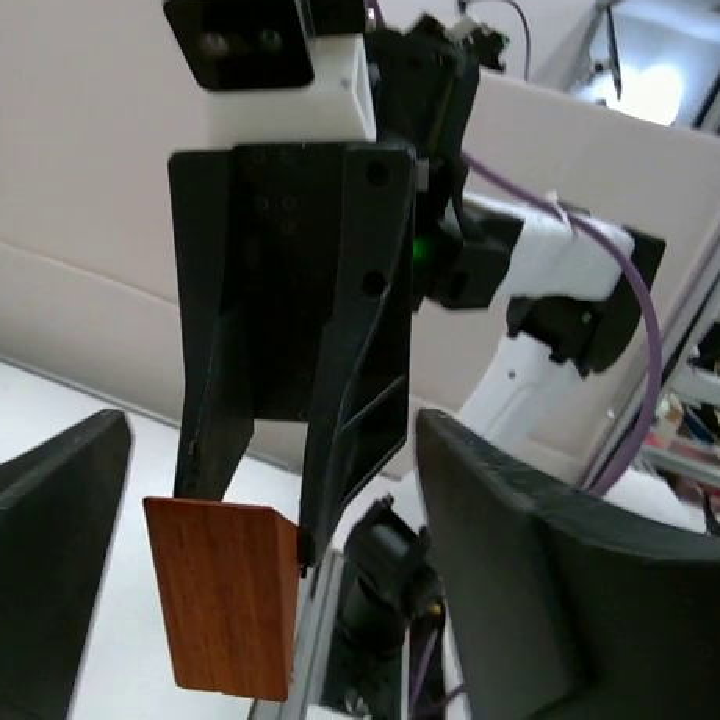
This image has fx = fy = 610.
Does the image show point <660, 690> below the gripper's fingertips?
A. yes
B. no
A

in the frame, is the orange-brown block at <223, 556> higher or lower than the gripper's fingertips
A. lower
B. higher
A

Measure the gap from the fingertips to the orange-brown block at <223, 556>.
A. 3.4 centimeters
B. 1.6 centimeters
A

